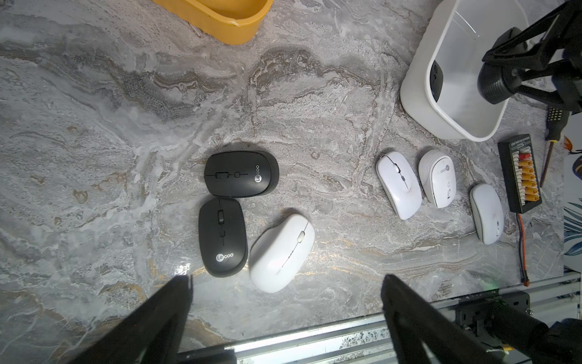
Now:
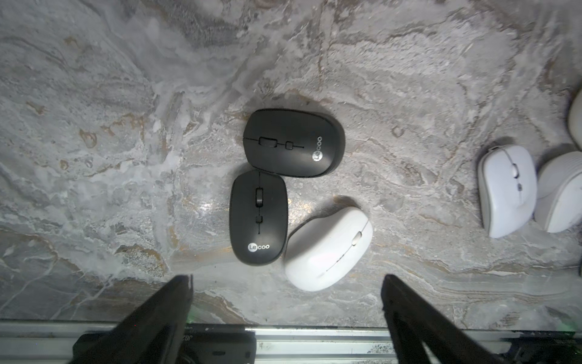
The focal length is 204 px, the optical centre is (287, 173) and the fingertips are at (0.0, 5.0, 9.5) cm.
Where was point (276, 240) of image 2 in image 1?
[238, 249]
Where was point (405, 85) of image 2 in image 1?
[311, 125]
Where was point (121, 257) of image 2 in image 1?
[104, 297]
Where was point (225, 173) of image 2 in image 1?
[193, 206]
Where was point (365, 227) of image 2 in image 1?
[306, 227]
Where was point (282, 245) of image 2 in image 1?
[243, 253]
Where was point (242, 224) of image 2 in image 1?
[209, 240]
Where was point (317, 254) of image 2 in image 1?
[273, 256]
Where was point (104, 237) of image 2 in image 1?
[89, 280]
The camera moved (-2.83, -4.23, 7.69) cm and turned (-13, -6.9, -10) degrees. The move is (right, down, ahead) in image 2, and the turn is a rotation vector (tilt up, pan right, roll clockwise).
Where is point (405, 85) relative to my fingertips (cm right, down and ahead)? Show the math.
In image 1: (311, 125)
Lens distortion: small
Corrected for the turn = (311, 125) rotated by (13, 6.9, 10) degrees = (353, 79)
Shift in x = 353 - 405 = -52 px
Pixels from centre = 353 - 287 = 66 px
Depth = (focal length × move right - pixels from centre × move ahead) / shift = (204 × (-2.83) - 66 × 7.69) / (-52) = (-577.32 - 507.54) / (-52) = -1084.86 / (-52) = 20.9 cm
Right of the camera ≈ 12.2 cm
Down from the camera ≈ -8.5 cm
Offset = (right, down, depth) - fingertips = (12.2, -8.5, 20.9) - (0.0, 5.0, 9.5) = (12.2, -13.5, 11.4) cm
Is that point where the fingertips would close? no
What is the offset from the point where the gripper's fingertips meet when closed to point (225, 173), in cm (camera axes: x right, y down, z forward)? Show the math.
In image 1: (193, 206)
Lens distortion: small, but non-square pixels can throw off triangulation
Estimated depth ≈ 20.8 cm
Right of the camera = (x - centre x) × depth / focal length = (225 - 287) × 20.8 / 204 = -6.3 cm
Down from the camera = (y - centre y) × depth / focal length = (173 - 173) × 20.8 / 204 = 0.0 cm
Offset = (right, down, depth) - fingertips = (-6.3, 0.0, 20.8) - (0.0, 5.0, 9.5) = (-6.3, -5.0, 11.3) cm
Is that point where the fingertips would close? no
